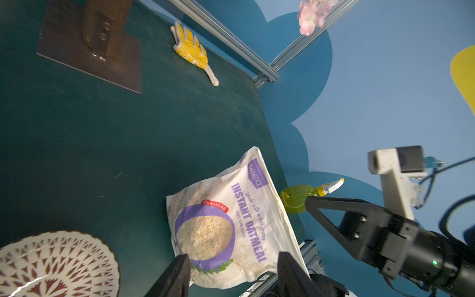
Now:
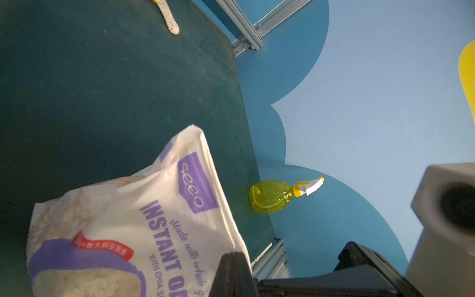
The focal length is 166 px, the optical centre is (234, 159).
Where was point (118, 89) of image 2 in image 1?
[191, 130]
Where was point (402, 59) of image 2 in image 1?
[398, 74]
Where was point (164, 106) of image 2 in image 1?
[215, 136]
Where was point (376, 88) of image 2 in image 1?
[379, 99]
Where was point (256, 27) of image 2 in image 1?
[271, 64]
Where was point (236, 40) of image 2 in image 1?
[256, 76]
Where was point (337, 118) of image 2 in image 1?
[350, 127]
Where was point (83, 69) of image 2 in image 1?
[175, 121]
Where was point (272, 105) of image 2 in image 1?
[291, 123]
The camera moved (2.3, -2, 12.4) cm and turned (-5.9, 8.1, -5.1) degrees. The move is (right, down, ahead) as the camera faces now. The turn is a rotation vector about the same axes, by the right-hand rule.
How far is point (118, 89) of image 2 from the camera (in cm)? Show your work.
Match in image 1: (191, 130)
Lens distortion: small
Corrected for the turn = (191, 130) rotated by (5.9, -8.1, 5.1) degrees = (167, 105)
Parallax in x = 167 - 118 = 49 px
Pixels from centre = 167 - 234 = -67 px
Depth = (focal length · move right - pixels from centre · move ahead) / parallax = (166 · 2.3 - (-67) · 12.4) / 49 = (381.8 - (-830.8)) / 49 = 1212.6 / 49 = 24.7 cm
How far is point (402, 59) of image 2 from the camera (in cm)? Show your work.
Match in image 1: (398, 74)
Lens distortion: small, but non-square pixels can throw off triangulation
Depth ≈ 40.8 cm
